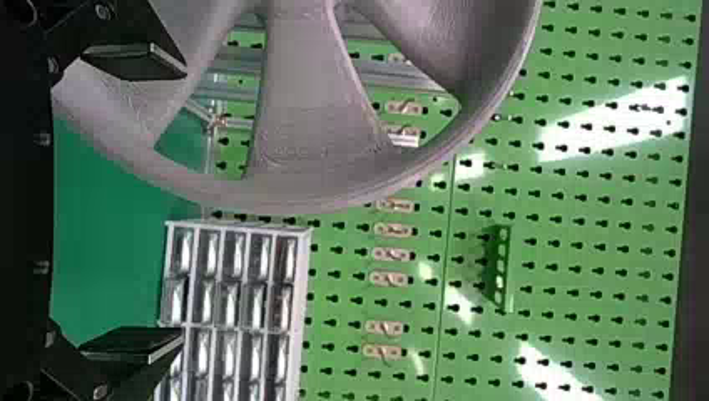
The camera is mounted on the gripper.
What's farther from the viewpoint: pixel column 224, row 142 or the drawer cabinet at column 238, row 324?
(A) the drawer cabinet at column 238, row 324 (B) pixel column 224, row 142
(B)
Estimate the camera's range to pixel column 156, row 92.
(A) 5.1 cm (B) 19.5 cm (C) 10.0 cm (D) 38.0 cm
(B)
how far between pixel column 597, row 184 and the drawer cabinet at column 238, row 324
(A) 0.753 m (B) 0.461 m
(A)
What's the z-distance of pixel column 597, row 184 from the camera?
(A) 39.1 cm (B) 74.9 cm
(B)
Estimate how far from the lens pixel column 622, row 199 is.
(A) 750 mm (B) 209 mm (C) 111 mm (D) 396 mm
(A)
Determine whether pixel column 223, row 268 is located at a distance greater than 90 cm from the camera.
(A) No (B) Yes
(A)
